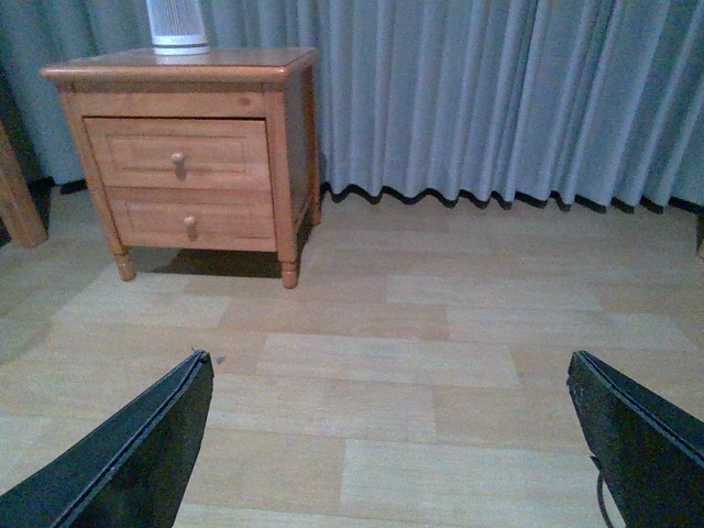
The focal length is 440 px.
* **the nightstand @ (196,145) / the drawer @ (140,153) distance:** 12.3 centimeters
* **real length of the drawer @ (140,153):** 36.3 centimeters
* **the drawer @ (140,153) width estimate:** 14.0 centimeters
